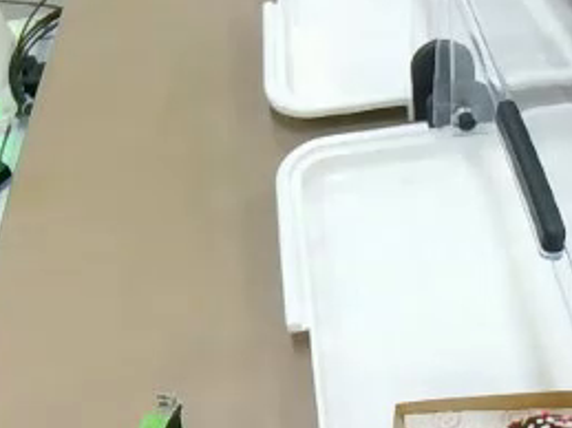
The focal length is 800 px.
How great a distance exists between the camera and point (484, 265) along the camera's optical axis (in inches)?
22.19

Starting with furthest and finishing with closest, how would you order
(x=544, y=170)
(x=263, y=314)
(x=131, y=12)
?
1. (x=131, y=12)
2. (x=263, y=314)
3. (x=544, y=170)

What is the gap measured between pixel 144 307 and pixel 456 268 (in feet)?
0.76

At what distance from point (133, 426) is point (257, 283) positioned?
0.14 metres

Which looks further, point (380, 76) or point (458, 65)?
point (380, 76)

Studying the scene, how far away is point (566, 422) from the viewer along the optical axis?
43.3 centimetres

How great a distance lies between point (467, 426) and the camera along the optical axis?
470mm

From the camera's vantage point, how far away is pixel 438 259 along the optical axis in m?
0.57

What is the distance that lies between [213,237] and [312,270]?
9.2cm

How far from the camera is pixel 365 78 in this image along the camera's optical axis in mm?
718

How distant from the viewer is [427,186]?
0.62 meters

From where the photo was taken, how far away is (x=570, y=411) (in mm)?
450

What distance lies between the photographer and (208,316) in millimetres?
580

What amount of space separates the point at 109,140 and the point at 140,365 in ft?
0.83

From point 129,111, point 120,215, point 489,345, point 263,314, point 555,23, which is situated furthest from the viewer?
point 129,111

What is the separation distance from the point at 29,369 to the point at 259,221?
21.3cm

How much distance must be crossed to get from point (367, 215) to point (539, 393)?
0.21 m

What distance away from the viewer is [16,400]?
1.826 feet

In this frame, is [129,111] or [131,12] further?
[131,12]

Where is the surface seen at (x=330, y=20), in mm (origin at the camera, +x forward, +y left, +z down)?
(791, -43, -194)

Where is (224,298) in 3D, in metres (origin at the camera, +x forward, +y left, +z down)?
(0.589, 0.046, 0.063)

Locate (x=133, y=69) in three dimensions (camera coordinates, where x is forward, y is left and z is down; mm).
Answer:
(803, 157, -147)

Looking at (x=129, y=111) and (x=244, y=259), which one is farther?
(x=129, y=111)
